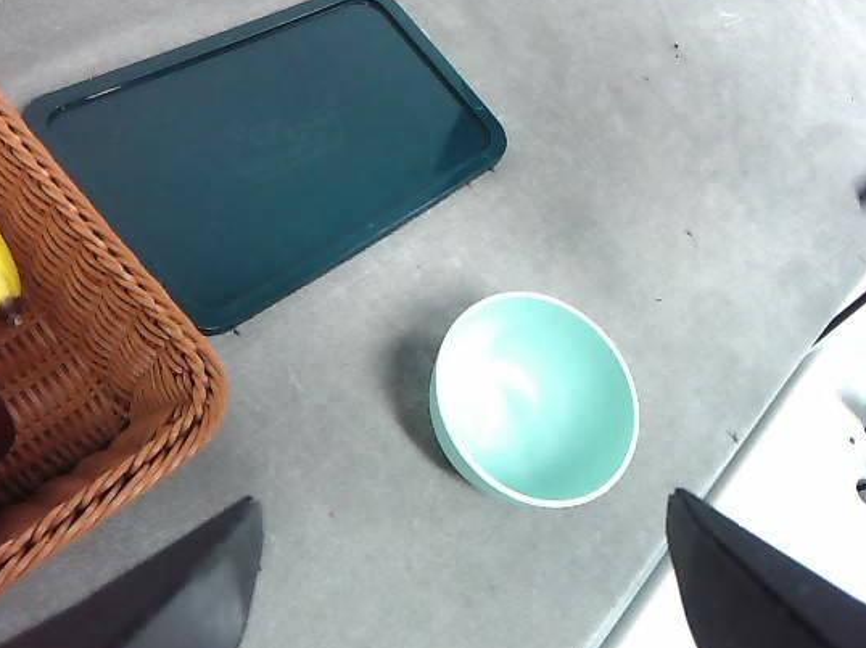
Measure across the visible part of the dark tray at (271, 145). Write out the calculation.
Real size ≈ 17.1 cm
Edges: (209, 35), (348, 259)
Size in the image = √((348 - 209)² + (259 - 35)²) = 264 px
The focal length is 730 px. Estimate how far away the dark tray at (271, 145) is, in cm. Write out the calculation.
Distance = focal length × real size / size in the image = 730 × 17.1 / 264 = 47.3 cm
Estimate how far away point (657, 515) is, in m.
0.454
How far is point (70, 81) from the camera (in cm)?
41.5
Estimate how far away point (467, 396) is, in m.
0.437
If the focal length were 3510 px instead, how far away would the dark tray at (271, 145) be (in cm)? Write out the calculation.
Distance = focal length × real size / size in the image = 3510 × 17.1 / 264 = 227.4 cm
